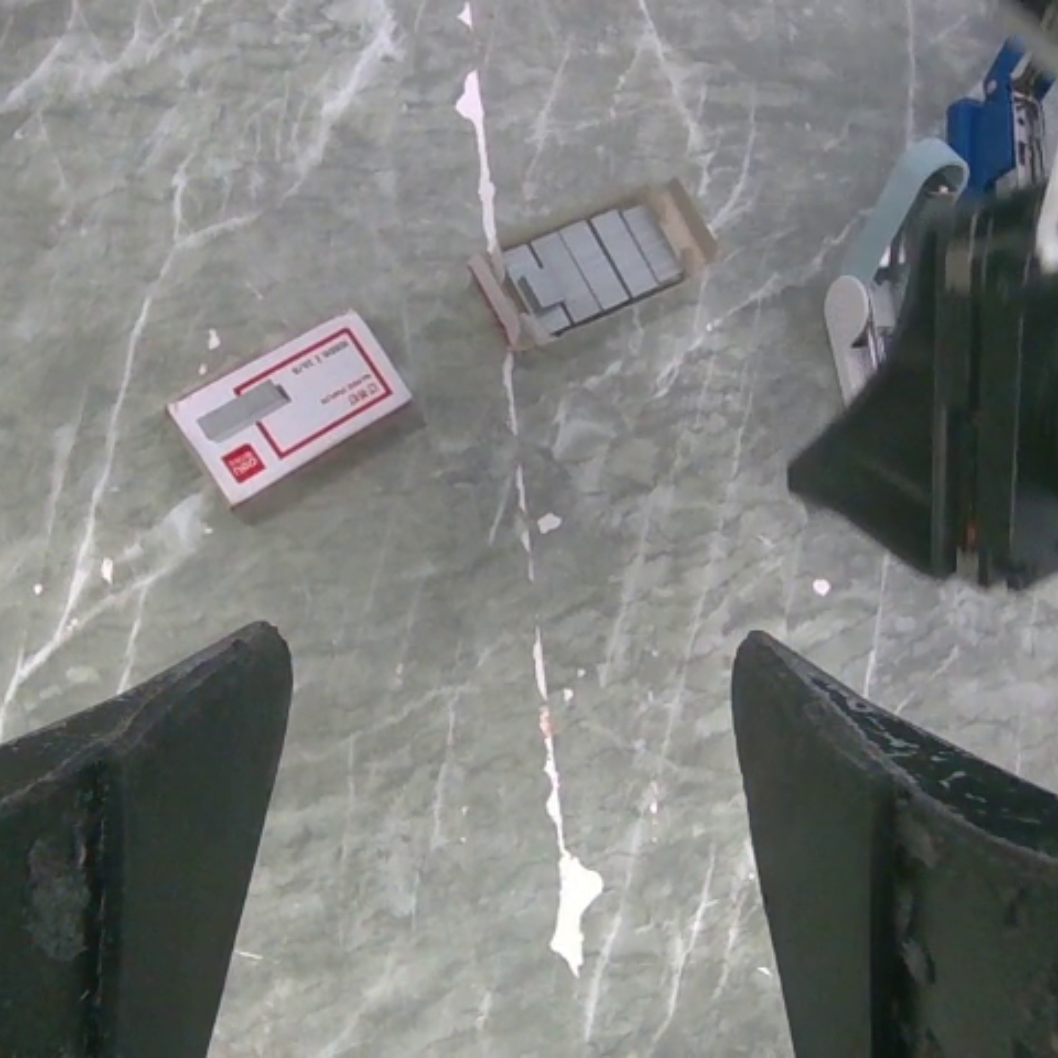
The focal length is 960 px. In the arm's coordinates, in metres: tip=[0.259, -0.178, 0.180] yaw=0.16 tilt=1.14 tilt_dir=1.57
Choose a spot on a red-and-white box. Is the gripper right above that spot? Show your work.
Red-and-white box: at (278, 408)
Where the gripper would land: (356, 703)
Error right in the picture ≈ -0.032 m
Error up in the picture ≈ 0.090 m
Picture right, in the arm's axes = (cos(yaw), sin(yaw)) = (cos(0.16), sin(0.16)) = (0.987, 0.159)
Picture up, in the arm's axes = (-sin(yaw), cos(yaw)) = (-0.159, 0.987)
Move = error right × picture right + error up × picture up = -0.032 × (0.987, 0.159) + 0.090 × (-0.159, 0.987) = (-0.046, 0.084) m
Goal = tip + move = (0.259, -0.178) + (-0.046, 0.084) = (0.213, -0.094) m
Distance to move = √((-0.046)² + 0.084²) = 0.096 m
Lined up (within 0.02 m)? 0.096 ≥ 0.02, so no
